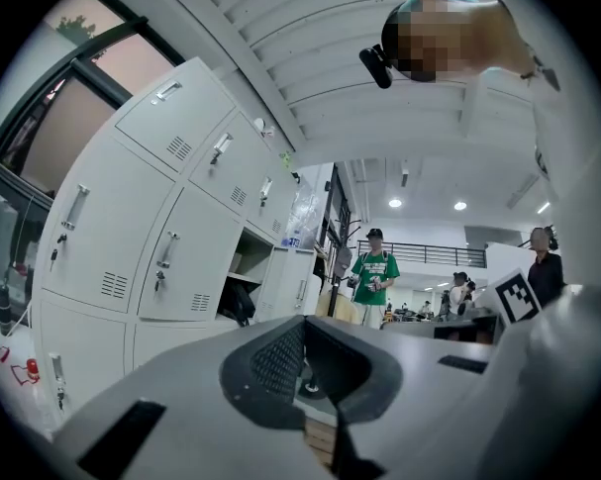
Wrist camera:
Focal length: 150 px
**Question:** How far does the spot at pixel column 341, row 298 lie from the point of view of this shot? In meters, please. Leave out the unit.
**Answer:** 1.24

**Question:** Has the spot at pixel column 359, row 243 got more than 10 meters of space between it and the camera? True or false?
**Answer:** False

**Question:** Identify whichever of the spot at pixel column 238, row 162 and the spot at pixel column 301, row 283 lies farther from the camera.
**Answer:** spot at pixel column 301, row 283

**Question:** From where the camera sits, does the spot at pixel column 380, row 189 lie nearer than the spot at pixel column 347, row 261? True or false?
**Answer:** False

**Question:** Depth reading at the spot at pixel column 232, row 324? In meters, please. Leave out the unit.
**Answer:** 0.58

